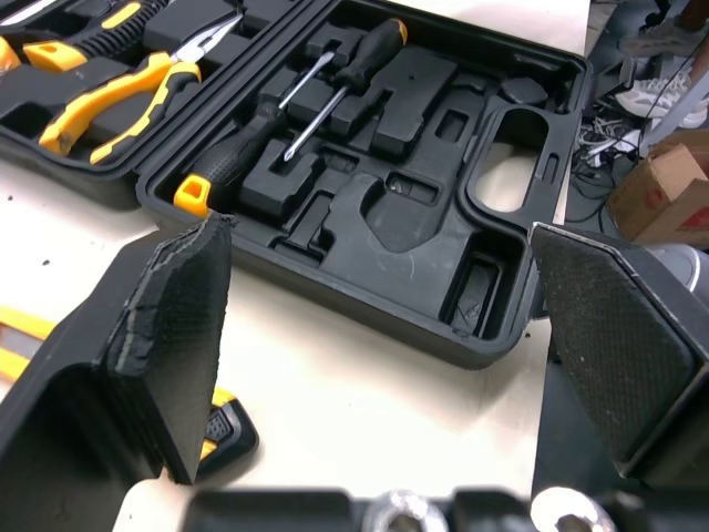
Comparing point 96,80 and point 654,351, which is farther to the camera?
point 96,80

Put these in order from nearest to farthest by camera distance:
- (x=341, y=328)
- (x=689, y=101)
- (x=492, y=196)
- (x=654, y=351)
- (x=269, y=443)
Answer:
1. (x=654, y=351)
2. (x=269, y=443)
3. (x=341, y=328)
4. (x=492, y=196)
5. (x=689, y=101)

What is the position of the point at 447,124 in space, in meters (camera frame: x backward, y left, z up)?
(-0.281, -0.061, 0.089)

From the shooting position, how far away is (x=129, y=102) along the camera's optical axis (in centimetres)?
25.4

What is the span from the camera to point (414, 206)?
238mm

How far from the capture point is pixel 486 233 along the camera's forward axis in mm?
213

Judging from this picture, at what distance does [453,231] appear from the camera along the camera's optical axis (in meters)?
0.21

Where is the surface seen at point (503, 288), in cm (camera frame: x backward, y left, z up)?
(-20.3, -7.0, -1.2)

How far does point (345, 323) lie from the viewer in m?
0.21

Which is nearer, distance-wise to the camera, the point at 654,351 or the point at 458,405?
the point at 654,351

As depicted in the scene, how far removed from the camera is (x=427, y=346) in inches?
7.47

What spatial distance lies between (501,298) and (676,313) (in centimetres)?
14.1

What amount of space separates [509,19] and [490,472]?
35.8 centimetres

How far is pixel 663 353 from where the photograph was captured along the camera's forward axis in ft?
0.20

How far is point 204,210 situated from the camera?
0.697 ft

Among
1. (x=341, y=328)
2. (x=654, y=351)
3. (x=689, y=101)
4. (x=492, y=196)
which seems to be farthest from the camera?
(x=689, y=101)

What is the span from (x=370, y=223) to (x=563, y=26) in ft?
0.94

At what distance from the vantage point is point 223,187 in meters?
0.22

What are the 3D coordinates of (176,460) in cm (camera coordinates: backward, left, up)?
(-6.6, 2.7, -3.0)

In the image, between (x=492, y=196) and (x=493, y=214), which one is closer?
(x=493, y=214)

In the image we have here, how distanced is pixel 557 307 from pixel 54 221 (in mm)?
251

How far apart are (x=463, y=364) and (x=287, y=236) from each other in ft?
0.35
